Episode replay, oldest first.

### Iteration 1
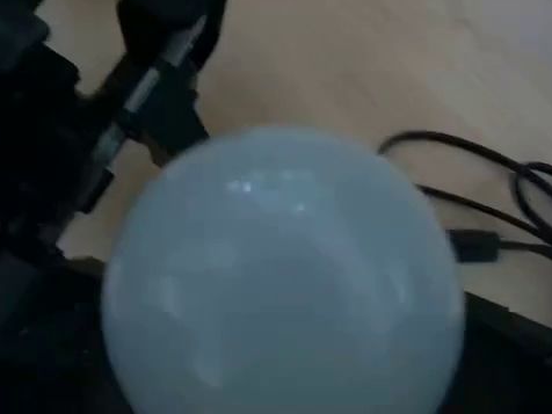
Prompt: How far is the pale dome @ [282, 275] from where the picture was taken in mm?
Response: 64 millimeters


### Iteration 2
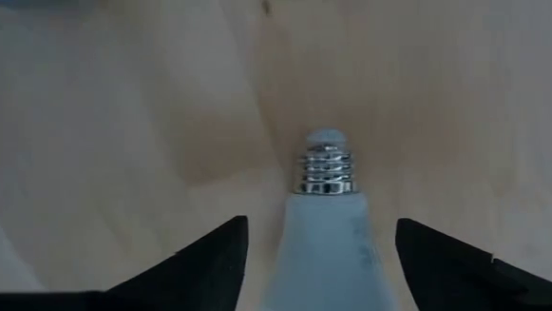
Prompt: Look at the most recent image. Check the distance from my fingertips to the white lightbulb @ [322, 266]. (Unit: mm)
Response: 16 millimeters

